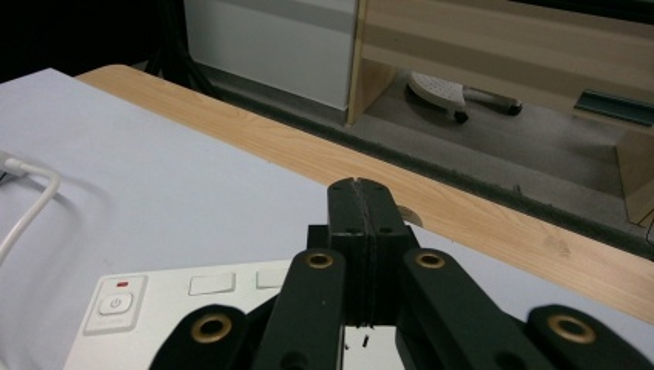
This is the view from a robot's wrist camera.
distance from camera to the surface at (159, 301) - 0.214 meters
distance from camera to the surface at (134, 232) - 0.286 meters
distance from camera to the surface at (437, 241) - 0.298 meters
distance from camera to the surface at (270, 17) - 1.449 meters
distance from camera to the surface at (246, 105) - 1.663 meters
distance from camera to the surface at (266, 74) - 1.643 meters
